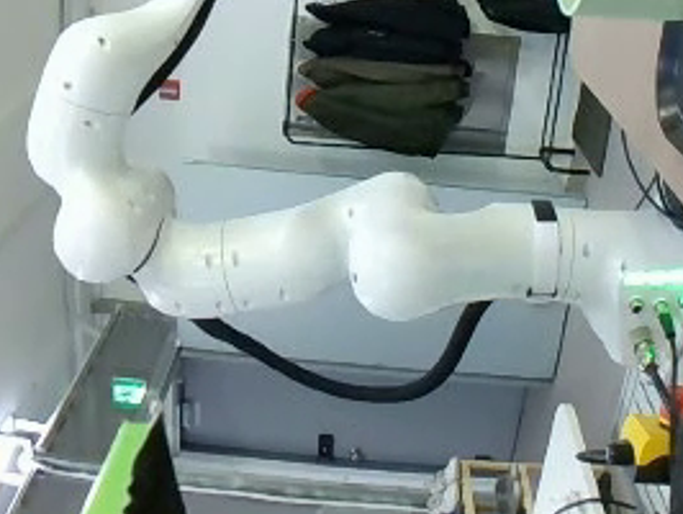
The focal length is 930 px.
Q1. What's the camera depth reading for the point at column 581, row 510?
(1) 114.1 centimetres
(2) 59.8 centimetres
A1. (1) 114.1 centimetres

Q2. What's the camera depth reading for the point at column 658, row 155?
(1) 75.3 centimetres
(2) 486.9 centimetres
(3) 140.3 centimetres
(4) 261.4 centimetres
A2. (1) 75.3 centimetres

Q3. What's the camera depth reading for the point at column 638, row 373?
(1) 67.3 centimetres
(2) 100.2 centimetres
(3) 45.3 centimetres
A3. (2) 100.2 centimetres

Q4. What's the camera depth reading for the point at column 563, row 330?
(1) 758.2 centimetres
(2) 490.4 centimetres
(3) 317.2 centimetres
(4) 1172.4 centimetres
A4. (2) 490.4 centimetres

Q5. What's the camera depth reading for the point at column 435, row 497?
(1) 388.8 centimetres
(2) 838.9 centimetres
A5. (1) 388.8 centimetres

Q6. What's the camera depth reading for the point at column 656, row 3?
(1) 54.5 centimetres
(2) 76.7 centimetres
(3) 38.6 centimetres
A6. (3) 38.6 centimetres

